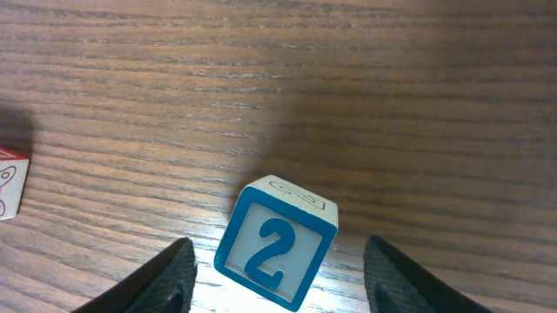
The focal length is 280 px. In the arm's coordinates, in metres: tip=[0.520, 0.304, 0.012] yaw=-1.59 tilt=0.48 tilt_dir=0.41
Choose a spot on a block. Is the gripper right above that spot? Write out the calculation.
Block: pixel (283, 224)
Spot straight below the gripper: (275, 258)
Offset right in the image ≈ 0.005 m
Offset up in the image ≈ 0.015 m
Image right, in the arm's axes = (cos(yaw), sin(yaw)) = (cos(-1.59), sin(-1.59)) = (-0.019, -1.000)
Image up, in the arm's axes = (-sin(yaw), cos(yaw)) = (1.000, -0.019)
Move = offset right × image right + offset up × image up = 0.005 × (-0.019, -1.000) + 0.015 × (1.000, -0.019) = (0.015, -0.005) m
Goal = tip + move = (0.520, 0.304) + (0.015, -0.005) = (0.535, 0.299) m
Distance to move = √(0.015² + (-0.005)²) = 0.016 m
Lined up (within 0.02 m)? 0.016 < 0.02, so yes
